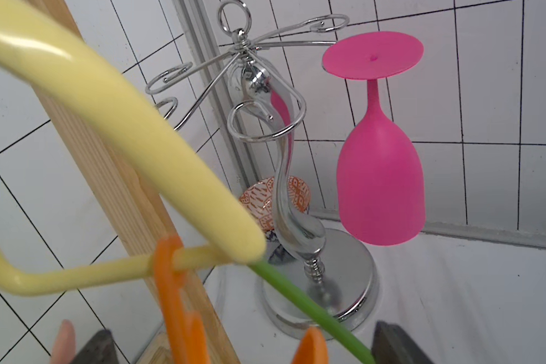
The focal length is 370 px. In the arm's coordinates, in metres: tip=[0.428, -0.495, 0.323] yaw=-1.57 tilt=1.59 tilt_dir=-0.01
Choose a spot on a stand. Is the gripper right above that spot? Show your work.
Stand: at (299, 234)
Going straight down, the gripper lands at: (238, 341)
Error right in the image ≈ 0.005 m
Error up in the image ≈ 0.260 m
Image right, in the arm's axes = (cos(yaw), sin(yaw)) = (cos(-1.57), sin(-1.57)) = (0.001, -1.000)
Image up, in the arm's axes = (-sin(yaw), cos(yaw)) = (1.000, 0.001)
Move = error right * image right + error up * image up = 0.005 * (0.001, -1.000) + 0.260 * (1.000, 0.001) = (0.260, -0.005) m
Goal = tip + move = (0.428, -0.495) + (0.260, -0.005) = (0.688, -0.500) m
Length of the move = sqrt(0.260^2 + (-0.005)^2) = 0.260 m
Lined up (within 0.02 m)? 0.260 >= 0.02, so no
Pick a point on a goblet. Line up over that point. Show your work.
Goblet: at (379, 176)
Going straight down, the gripper lands at: (238, 341)
Error right in the image ≈ 0.088 m
Error up in the image ≈ 0.208 m
Image right, in the arm's axes = (cos(yaw), sin(yaw)) = (cos(-1.57), sin(-1.57)) = (0.001, -1.000)
Image up, in the arm's axes = (-sin(yaw), cos(yaw)) = (1.000, 0.001)
Move = error right * image right + error up * image up = 0.088 * (0.001, -1.000) + 0.208 * (1.000, 0.001) = (0.208, -0.088) m
Goal = tip + move = (0.428, -0.495) + (0.208, -0.088) = (0.636, -0.583) m
Length of the move = sqrt(0.208^2 + (-0.088)^2) = 0.226 m
Lined up before moving (within 0.02 m)? 0.226 >= 0.02, so no
